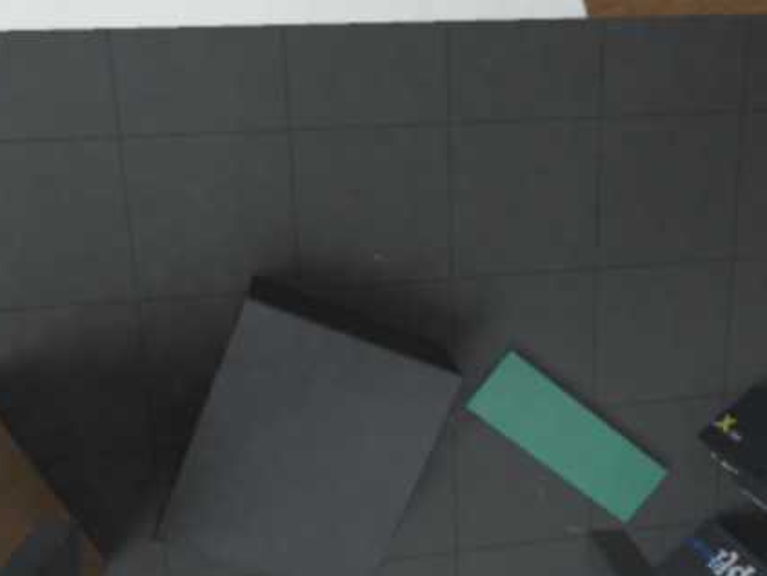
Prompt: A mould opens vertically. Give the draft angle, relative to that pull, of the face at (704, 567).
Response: Roughly 0°.

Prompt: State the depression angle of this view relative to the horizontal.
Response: Roughly 74°.

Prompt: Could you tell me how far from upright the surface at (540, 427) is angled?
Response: Roughly 90°.

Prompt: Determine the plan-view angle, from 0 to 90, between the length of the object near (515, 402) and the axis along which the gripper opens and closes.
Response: Roughly 36°.

